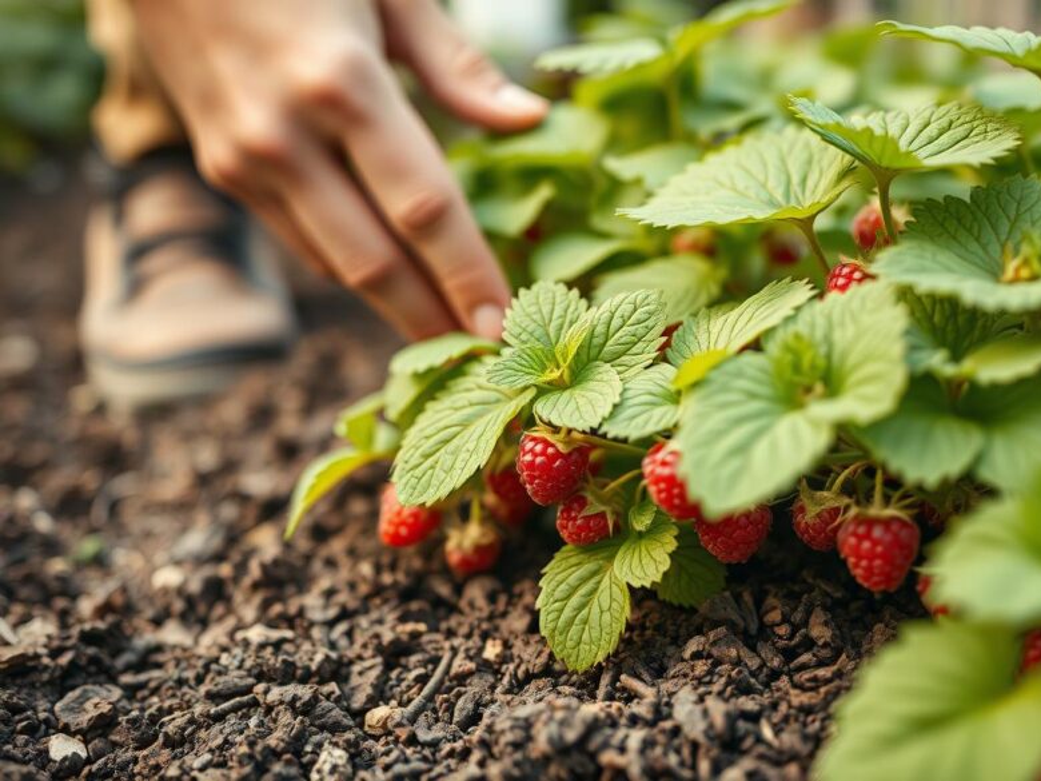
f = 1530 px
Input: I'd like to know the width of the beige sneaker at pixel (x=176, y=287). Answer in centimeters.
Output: 10.2 centimeters
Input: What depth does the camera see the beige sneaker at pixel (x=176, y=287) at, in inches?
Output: 31.1 inches
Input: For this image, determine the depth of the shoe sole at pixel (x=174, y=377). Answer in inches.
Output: 29.9 inches
